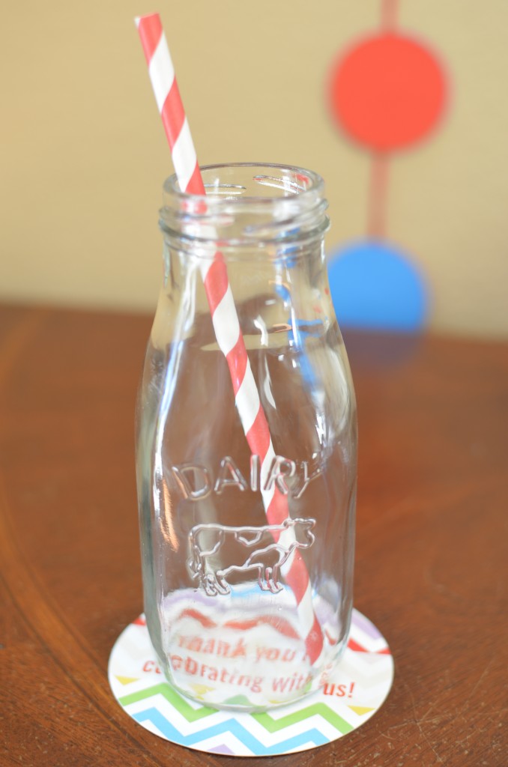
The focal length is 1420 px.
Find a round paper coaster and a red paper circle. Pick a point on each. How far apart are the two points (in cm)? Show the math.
Round paper coaster: pixel (262, 727), depth ≈ 39.5 cm
Red paper circle: pixel (386, 92), depth ≈ 71.7 cm
Gap across the image ≈ 25.1 cm
Depth gap = 71.7 − 39.5 = 32.2 cm
Distance = √(gap across the image² + depth gap²) = √(25.1² + 32.2²) = 40.8 cm
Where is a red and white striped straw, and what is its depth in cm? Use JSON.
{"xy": [228, 322], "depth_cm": 37.3}
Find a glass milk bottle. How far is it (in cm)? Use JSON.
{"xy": [248, 443], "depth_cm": 39.2}
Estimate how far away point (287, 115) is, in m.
0.73
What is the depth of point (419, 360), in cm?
61.6
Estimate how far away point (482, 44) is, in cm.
70.0
